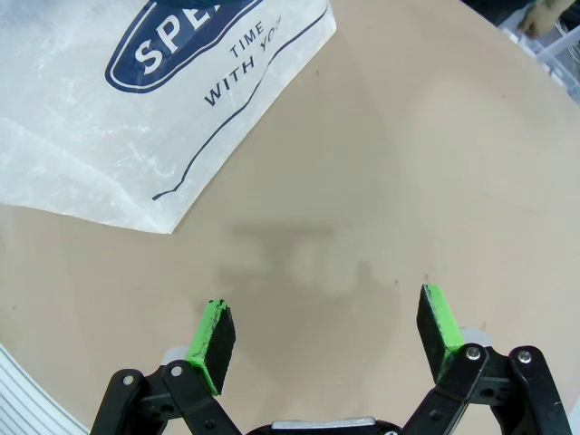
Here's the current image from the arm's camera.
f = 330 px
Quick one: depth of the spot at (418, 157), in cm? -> 26.9 centimetres
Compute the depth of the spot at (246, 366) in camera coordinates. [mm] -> 245 millimetres
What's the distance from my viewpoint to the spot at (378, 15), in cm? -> 29.3 centimetres
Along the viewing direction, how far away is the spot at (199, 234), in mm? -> 262 millimetres
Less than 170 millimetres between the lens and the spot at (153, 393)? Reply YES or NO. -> YES
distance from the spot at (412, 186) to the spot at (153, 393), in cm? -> 24.7 centimetres
